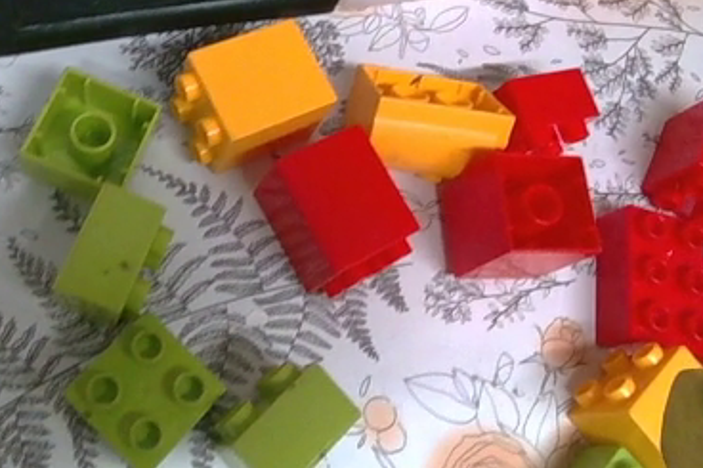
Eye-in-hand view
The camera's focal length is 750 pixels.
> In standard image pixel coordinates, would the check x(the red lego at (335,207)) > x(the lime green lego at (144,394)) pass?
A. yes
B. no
A
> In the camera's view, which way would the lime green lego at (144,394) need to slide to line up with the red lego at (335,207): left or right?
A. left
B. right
B
